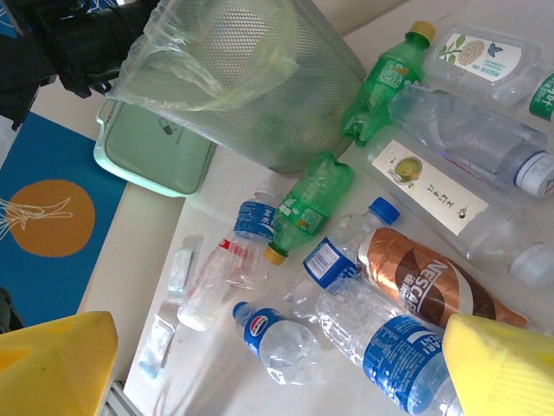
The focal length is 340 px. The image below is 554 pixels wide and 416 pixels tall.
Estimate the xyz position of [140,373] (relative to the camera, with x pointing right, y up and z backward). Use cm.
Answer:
(-27.1, -33.2, -67.9)

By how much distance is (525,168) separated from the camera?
26.1cm

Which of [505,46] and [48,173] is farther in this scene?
[48,173]

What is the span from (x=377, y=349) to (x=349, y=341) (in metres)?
0.033

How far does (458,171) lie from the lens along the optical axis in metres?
0.294

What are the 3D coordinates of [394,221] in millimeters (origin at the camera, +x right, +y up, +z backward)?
(131, -15, -373)

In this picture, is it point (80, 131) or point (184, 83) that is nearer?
point (184, 83)

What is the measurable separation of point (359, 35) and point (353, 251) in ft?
1.285

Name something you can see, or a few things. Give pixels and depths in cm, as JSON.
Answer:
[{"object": "loose plastic liner", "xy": [203, 61], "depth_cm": 32.7}]

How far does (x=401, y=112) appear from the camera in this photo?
14.52 inches

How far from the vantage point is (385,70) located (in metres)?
0.393

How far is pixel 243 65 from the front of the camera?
13.53 inches

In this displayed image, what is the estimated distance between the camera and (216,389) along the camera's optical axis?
0.492 meters

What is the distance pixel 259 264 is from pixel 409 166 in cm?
24.5

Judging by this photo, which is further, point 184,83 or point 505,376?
point 184,83

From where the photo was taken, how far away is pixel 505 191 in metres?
0.271

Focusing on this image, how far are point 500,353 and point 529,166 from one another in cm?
24.7

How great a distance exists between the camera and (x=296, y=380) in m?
0.356
